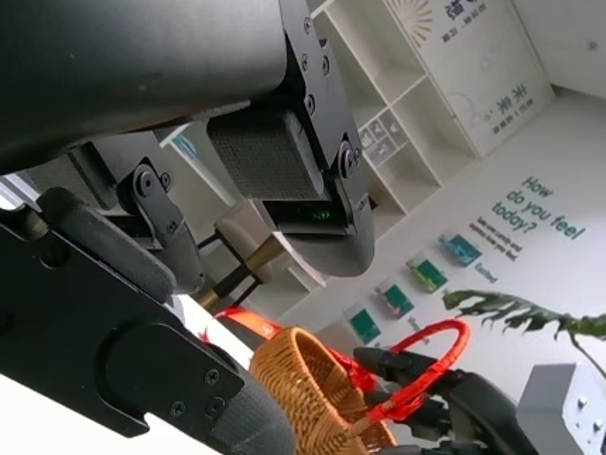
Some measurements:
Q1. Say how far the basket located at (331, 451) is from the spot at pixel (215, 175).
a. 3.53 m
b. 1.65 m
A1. a

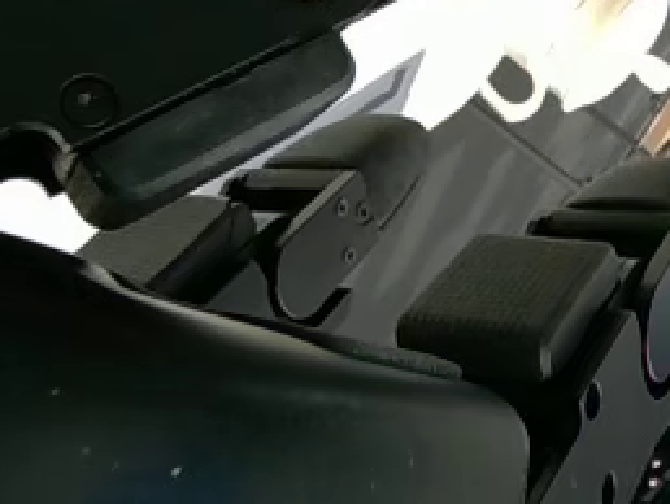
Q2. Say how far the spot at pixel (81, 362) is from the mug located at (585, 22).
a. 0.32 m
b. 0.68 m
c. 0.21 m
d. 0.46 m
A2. d

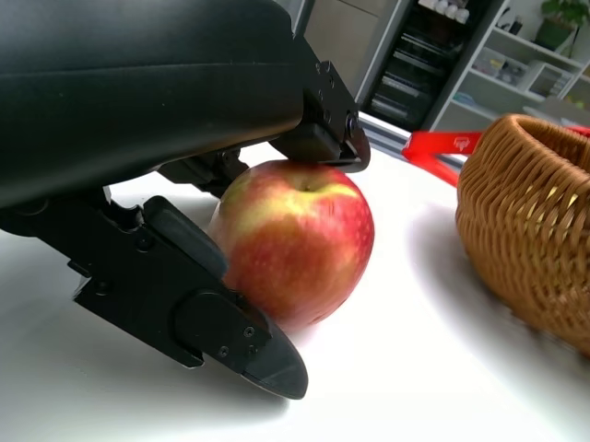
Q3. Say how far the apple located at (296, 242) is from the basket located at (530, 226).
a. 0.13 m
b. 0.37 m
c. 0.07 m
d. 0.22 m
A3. a

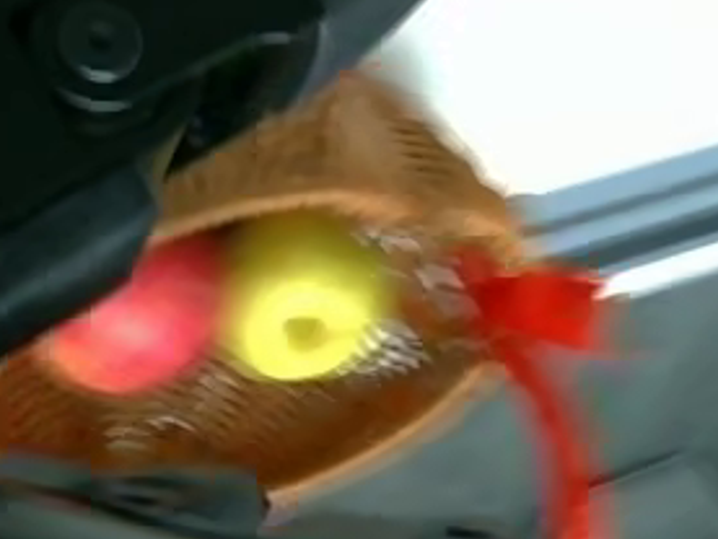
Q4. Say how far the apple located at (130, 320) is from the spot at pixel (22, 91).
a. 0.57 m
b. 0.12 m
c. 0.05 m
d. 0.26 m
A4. d

